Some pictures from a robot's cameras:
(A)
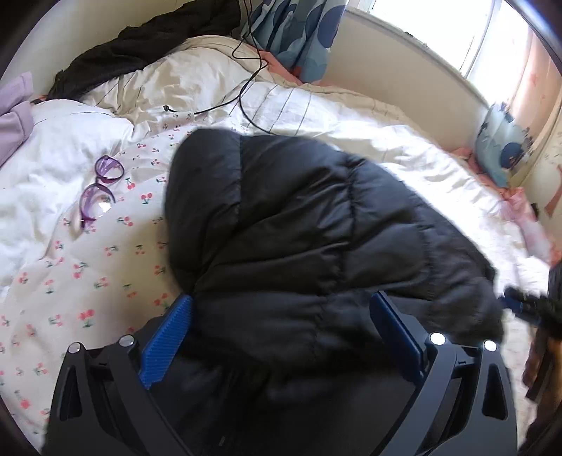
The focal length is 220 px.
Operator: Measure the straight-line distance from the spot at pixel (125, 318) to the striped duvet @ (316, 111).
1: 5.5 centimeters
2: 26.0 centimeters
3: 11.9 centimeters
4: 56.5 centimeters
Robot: 4
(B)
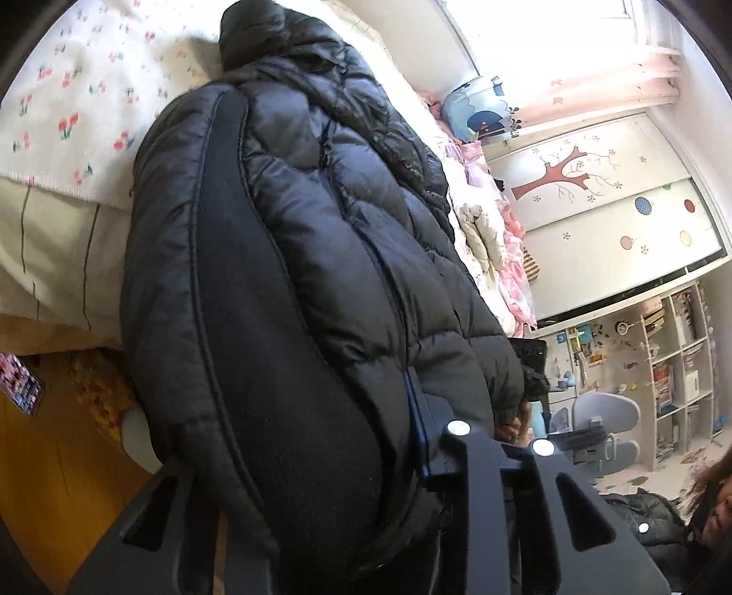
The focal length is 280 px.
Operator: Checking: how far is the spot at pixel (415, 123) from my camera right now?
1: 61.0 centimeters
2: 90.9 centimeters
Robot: 2
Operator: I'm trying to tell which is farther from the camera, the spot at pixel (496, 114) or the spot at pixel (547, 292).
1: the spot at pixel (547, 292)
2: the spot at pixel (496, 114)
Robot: 1
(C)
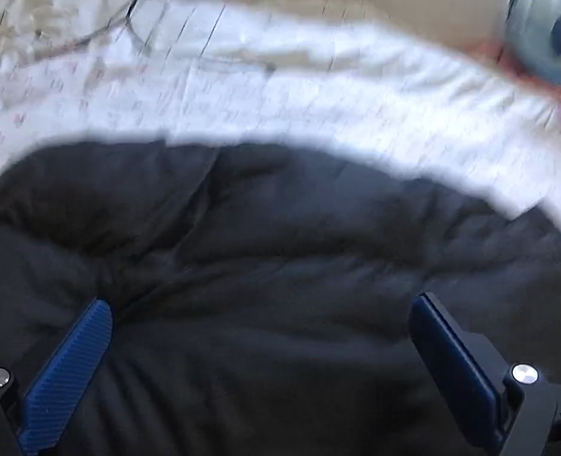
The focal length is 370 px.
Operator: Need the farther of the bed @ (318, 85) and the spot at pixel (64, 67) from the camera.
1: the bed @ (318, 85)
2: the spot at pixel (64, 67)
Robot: 1
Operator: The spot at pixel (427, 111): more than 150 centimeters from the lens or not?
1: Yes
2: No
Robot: 2
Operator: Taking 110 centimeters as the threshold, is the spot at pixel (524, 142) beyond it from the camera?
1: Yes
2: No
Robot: 2
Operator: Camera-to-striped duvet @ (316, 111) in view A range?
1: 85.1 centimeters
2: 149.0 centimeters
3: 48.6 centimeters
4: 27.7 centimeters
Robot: 3
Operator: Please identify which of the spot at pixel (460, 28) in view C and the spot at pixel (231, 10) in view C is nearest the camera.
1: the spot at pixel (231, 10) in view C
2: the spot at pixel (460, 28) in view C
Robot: 1
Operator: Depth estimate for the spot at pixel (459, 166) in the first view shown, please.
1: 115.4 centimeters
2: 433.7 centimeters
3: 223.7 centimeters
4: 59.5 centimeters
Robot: 4
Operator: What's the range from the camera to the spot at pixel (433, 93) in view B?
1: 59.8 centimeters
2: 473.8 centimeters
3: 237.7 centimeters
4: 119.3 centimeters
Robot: 4
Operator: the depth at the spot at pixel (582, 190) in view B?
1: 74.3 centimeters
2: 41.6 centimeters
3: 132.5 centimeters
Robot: 3
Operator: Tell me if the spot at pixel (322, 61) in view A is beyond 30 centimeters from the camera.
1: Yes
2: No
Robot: 1
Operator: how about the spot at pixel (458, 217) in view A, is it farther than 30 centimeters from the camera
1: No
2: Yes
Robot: 2
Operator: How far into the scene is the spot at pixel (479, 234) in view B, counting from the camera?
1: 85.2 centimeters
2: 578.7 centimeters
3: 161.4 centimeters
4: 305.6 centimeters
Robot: 1
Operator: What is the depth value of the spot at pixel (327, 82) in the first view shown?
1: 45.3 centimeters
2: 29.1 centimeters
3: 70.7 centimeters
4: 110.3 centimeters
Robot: 3
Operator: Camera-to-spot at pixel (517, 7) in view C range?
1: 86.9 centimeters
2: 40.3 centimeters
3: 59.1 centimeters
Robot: 1
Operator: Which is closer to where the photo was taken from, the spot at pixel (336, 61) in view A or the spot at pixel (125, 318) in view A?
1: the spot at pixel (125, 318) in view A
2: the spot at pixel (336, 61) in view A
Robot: 1
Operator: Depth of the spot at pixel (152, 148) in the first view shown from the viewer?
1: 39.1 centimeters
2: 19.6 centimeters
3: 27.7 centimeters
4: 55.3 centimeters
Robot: 3
